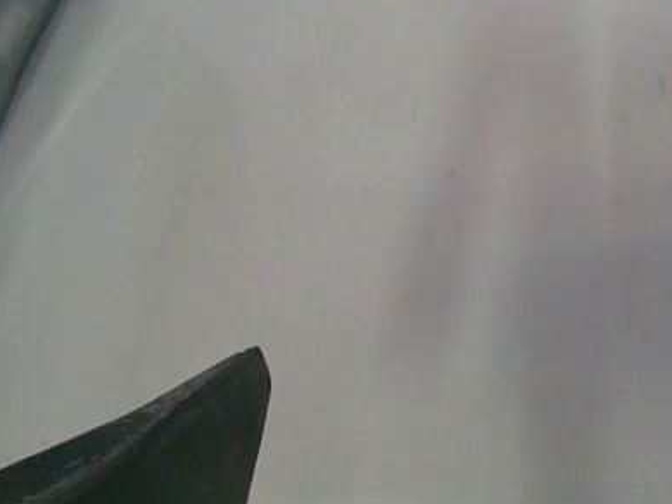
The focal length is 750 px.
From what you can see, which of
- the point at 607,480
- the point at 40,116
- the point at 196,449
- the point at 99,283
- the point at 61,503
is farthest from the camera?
the point at 40,116

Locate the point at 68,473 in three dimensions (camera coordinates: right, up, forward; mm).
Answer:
(-31, -27, 95)

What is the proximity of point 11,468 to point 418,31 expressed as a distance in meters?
0.24

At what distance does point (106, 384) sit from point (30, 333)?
3.9cm

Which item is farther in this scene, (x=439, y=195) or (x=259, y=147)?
(x=259, y=147)

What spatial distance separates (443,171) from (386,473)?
106 millimetres

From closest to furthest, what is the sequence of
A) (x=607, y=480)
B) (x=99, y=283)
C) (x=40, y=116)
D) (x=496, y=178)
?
(x=607, y=480), (x=496, y=178), (x=99, y=283), (x=40, y=116)

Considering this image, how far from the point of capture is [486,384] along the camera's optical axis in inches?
8.67

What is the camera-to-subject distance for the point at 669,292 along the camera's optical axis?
21.5 cm

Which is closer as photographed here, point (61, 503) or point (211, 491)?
point (61, 503)

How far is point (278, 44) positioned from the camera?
317 millimetres

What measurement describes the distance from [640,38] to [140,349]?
20.9 centimetres

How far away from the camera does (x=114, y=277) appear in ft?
0.93

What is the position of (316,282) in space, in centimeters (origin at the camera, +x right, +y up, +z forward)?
(-0.5, -1.0, 25.6)

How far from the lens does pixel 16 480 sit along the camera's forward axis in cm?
9.5

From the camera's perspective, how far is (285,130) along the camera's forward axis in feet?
0.96

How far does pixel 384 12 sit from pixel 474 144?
0.259 feet

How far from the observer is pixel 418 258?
0.25 meters

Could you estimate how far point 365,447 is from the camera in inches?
8.77

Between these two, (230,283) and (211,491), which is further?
(230,283)

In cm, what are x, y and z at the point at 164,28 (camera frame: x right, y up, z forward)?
(-7.0, 9.5, 34.1)

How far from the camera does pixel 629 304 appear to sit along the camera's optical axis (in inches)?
8.55

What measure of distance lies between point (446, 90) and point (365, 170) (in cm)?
4.4
